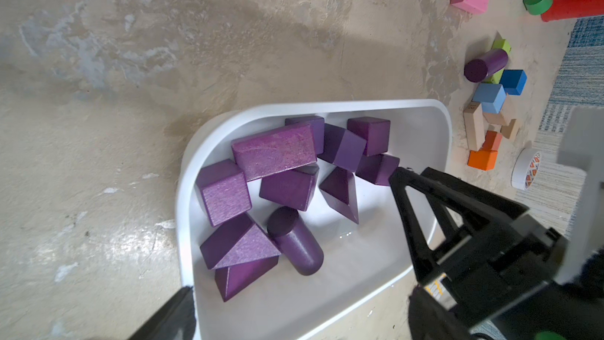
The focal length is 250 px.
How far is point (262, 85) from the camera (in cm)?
19.1
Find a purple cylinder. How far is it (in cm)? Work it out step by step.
Location: (294, 239)
Edge pixels: (275, 210), (315, 272)
Span in the image = √((315 − 275)² + (272 − 210)²) = 74 px
Actual span ≈ 6.5 cm
Distance from the camera = focal length × actual span / span in the image = 250 × 6.5 / 74 = 22.0 cm
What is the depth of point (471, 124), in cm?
37.3
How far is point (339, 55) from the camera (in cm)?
22.3
